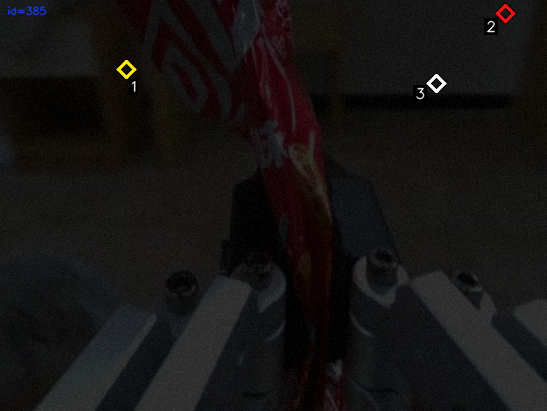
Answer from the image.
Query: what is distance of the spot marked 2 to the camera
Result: 1.53 meters
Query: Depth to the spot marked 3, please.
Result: 1.65 meters
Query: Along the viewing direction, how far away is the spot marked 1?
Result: 1.46 meters
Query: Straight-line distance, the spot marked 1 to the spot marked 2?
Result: 1.53 meters
